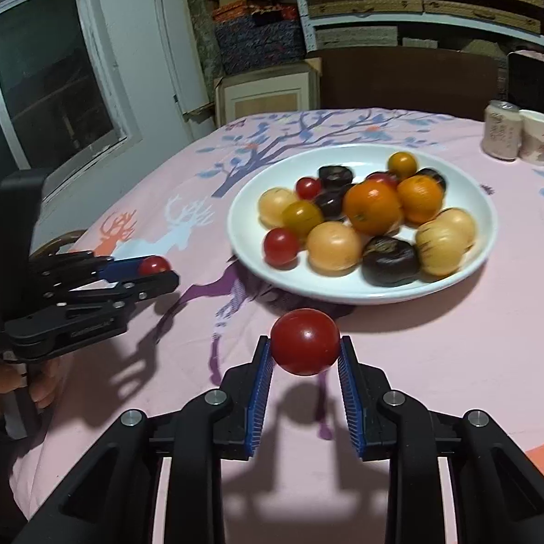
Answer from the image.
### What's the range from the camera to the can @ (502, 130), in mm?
That's 319 millimetres.

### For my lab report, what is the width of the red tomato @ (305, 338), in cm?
Approximately 2.9 centimetres.

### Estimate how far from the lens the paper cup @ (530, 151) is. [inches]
It's about 12.8 inches away.

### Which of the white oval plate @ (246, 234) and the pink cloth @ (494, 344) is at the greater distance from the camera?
My answer is the white oval plate.

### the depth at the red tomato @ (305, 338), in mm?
Approximately 111 millimetres.

